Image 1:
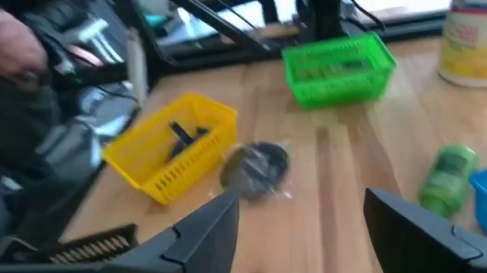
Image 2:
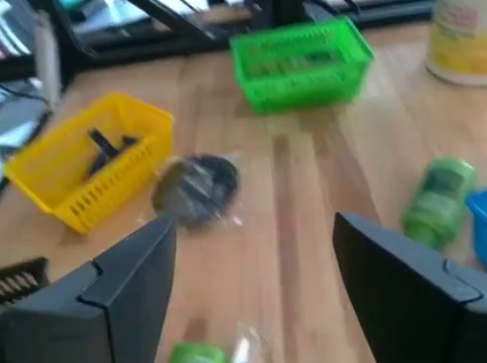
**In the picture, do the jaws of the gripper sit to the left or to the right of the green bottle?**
left

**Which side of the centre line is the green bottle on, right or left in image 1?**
right

